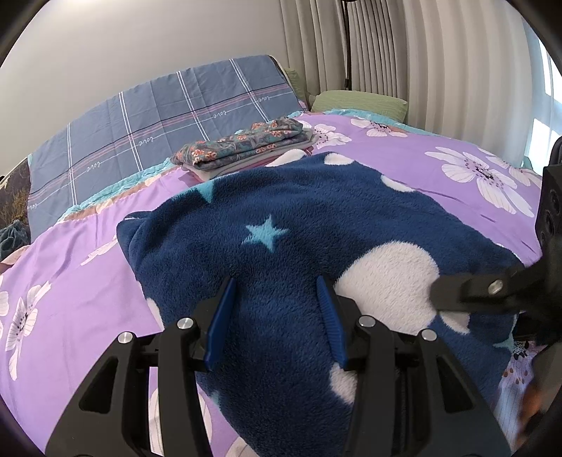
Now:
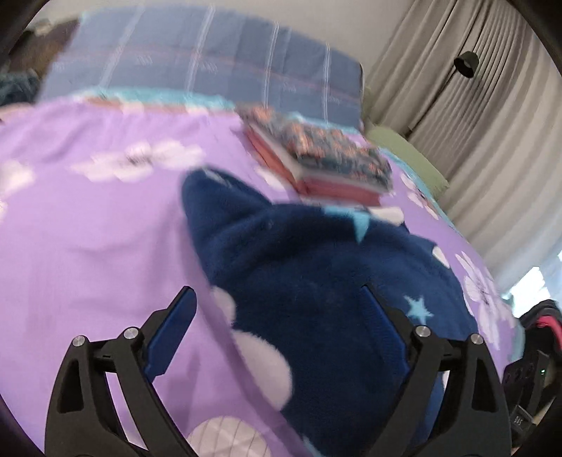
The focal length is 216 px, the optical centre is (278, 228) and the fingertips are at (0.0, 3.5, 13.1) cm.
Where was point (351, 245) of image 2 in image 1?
[202, 207]
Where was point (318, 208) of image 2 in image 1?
[170, 198]
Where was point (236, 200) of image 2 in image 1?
[133, 225]
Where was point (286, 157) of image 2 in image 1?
[199, 173]
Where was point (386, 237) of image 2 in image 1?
[237, 184]
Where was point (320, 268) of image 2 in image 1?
[178, 236]
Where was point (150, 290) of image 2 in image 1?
[125, 307]
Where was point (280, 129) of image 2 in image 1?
[188, 156]
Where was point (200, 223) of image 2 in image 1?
[124, 250]
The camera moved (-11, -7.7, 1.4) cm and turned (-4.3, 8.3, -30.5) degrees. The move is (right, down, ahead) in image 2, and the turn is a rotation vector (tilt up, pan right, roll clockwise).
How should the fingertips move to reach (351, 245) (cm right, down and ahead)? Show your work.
In image 1: (202, 207)
Lens distortion: small
Corrected for the turn = (202, 207) rotated by (4.3, -8.3, 30.5) degrees = (192, 142)
Shift in x = 192 - 351 = -159 px
Pixels from centre = 192 - 278 = -86 px
Depth = (focal length × move right - pixels from centre × move ahead) / shift = (216 × (-11) - (-86) × 1.4) / (-159) = (-2376 - (-120.4)) / (-159) = -2255.6 / (-159) = 14.2 cm
Right of the camera ≈ 5.0 cm
Down from the camera ≈ 1.1 cm
From the fingertips = (right, down, depth) - fingertips = (5.0, 1.1, 14.2) - (0.0, 3.5, 13.1) = (5.0, -2.4, 1.1) cm
If I closed now, would that point be between the fingertips? no
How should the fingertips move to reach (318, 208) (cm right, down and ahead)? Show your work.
In image 1: (170, 198)
Lens distortion: noticeable, but triangulation still works here
Corrected for the turn = (170, 198) rotated by (4.3, -8.3, 30.5) degrees = (165, 114)
Shift in x = 165 - 318 = -153 px
Pixels from centre = 165 - 278 = -113 px
Depth = (focal length × move right - pixels from centre × move ahead) / shift = (216 × (-11) - (-113) × 1.4) / (-153) = (-2376 - (-158.2)) / (-153) = -2217.8 / (-153) = 14.5 cm
Right of the camera = (x - centre x) × depth / focal length = (318 - 278) × 14.5 / 216 = 2.7 cm
Down from the camera = (y - centre y) × depth / focal length = (208 - 228) × 14.5 / 216 = -1.3 cm
From the fingertips = (right, down, depth) - fingertips = (2.7, -1.3, 14.5) - (0.0, 3.5, 13.1) = (2.7, -4.8, 1.4) cm
If I closed now, would that point be between the fingertips? no
